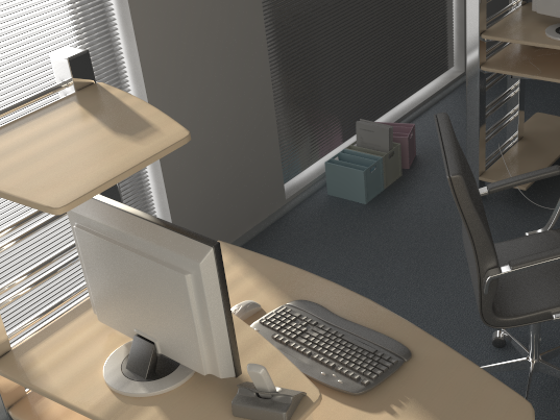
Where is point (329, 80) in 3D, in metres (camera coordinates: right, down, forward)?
(0.27, -0.70, 5.07)

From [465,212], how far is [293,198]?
2.14m

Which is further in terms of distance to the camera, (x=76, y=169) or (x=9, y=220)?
(x=9, y=220)

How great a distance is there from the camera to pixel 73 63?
248cm

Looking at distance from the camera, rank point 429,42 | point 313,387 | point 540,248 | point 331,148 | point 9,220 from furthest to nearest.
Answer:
point 429,42 → point 331,148 → point 9,220 → point 540,248 → point 313,387

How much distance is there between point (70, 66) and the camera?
248 centimetres

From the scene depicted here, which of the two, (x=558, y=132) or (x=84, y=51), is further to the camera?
(x=558, y=132)

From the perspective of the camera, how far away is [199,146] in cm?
425

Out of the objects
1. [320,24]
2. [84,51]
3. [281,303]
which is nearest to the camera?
[84,51]

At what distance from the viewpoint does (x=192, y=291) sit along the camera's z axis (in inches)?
83.4

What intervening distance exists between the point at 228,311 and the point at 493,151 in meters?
3.40

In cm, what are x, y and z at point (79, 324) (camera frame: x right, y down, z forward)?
(-55, 32, 259)

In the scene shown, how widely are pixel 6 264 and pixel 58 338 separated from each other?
3.83ft

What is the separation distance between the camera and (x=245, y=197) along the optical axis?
15.1ft

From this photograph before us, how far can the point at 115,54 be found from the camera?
3824 millimetres

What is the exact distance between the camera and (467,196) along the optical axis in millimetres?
2818

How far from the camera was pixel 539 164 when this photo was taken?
4.74m

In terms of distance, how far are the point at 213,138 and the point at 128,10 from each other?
774 millimetres

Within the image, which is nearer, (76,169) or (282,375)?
(76,169)

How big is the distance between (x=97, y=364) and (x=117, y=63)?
5.74 ft

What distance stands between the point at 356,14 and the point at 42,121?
10.1 ft

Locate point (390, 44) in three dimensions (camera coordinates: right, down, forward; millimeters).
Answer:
(657, -982, 5491)

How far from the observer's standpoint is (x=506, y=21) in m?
4.45
